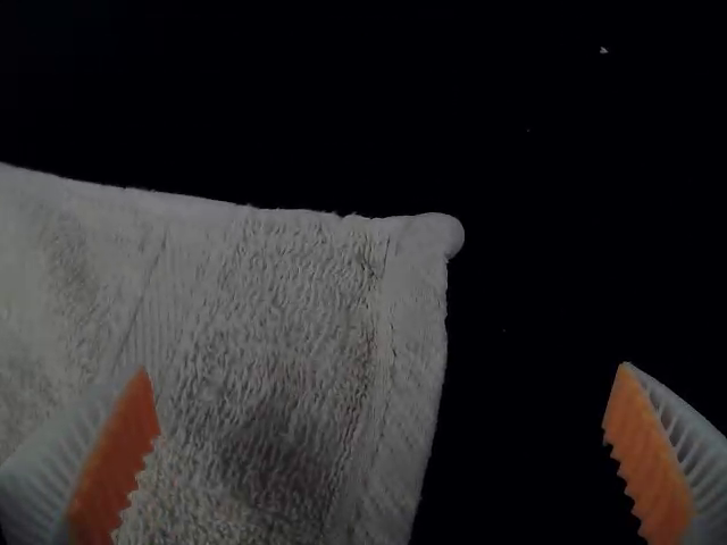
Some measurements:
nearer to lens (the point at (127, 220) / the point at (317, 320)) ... The point at (317, 320)
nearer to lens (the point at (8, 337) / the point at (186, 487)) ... The point at (186, 487)
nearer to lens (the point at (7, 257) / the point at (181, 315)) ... The point at (181, 315)
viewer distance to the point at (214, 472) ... 13.2 cm
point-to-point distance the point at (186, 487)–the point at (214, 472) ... 0.8 cm
